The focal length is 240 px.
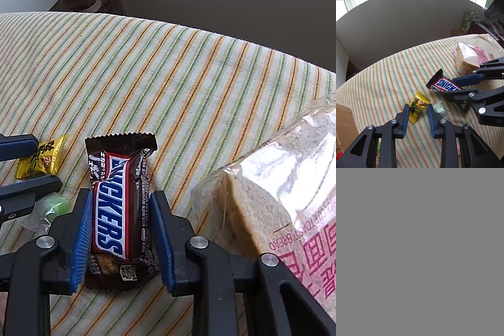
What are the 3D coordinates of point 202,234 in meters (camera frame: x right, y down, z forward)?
(0.018, 0.034, 0.116)

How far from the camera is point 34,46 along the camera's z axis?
6.47 inches

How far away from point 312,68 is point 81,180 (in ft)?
0.542

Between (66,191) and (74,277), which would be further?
(66,191)

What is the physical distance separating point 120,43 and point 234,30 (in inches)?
21.00

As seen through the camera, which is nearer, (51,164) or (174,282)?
(174,282)

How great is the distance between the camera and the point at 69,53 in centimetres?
15.5

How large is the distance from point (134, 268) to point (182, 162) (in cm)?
5.9

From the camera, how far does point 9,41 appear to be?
0.572ft

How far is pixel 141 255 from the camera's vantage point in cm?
9.6

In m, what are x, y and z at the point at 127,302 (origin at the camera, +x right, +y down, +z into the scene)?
(-0.018, 0.072, 0.110)

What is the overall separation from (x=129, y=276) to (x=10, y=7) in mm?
470

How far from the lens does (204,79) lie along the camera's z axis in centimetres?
13.6

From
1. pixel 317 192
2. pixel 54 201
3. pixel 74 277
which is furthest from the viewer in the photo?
pixel 54 201

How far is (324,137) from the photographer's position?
0.098m

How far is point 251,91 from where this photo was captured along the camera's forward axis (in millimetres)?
130

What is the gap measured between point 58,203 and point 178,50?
4.74 inches

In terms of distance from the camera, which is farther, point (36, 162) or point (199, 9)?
point (199, 9)

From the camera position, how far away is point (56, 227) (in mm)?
81

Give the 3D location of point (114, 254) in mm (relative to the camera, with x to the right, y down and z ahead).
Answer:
(-21, 37, 94)

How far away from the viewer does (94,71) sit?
0.483ft

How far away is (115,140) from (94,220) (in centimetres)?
3.7

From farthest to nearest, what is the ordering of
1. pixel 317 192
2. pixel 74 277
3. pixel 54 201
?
pixel 54 201
pixel 317 192
pixel 74 277
